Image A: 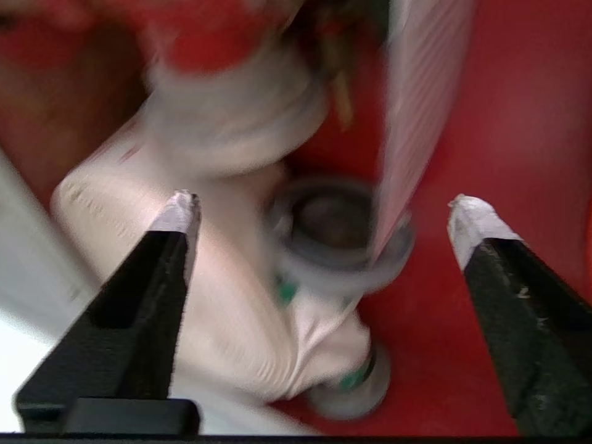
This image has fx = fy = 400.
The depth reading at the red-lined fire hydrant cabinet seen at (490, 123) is 24.5 centimetres.
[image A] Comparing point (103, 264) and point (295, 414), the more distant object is point (295, 414).
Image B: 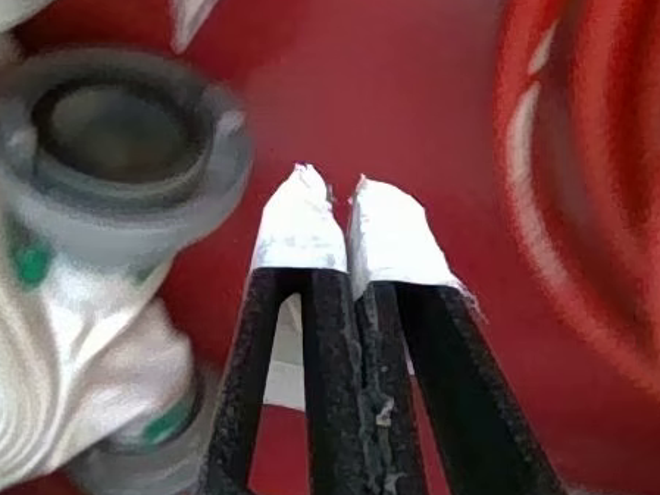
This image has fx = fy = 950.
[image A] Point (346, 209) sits 29.4 centimetres from the camera.
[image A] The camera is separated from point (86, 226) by 30.6 centimetres.
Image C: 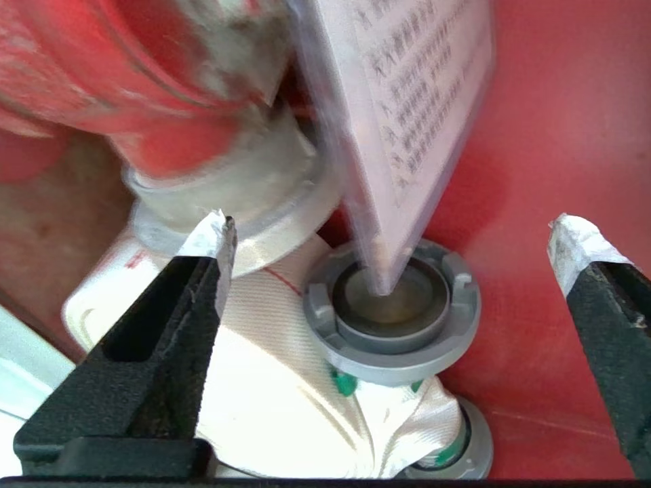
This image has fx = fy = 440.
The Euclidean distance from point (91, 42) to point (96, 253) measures 24.0 centimetres.
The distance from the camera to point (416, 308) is 25.5 centimetres.
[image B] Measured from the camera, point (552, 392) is 52.7 centimetres away.
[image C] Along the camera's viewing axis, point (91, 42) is 12.6 centimetres out.
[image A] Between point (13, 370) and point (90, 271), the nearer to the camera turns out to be point (90, 271).
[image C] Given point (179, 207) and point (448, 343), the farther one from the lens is point (448, 343).
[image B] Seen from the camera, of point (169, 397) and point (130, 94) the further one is point (169, 397).
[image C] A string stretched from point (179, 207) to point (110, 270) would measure 10.3 centimetres.
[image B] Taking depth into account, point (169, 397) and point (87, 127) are 18.1 centimetres apart.
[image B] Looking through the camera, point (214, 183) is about 37.7 centimetres away.
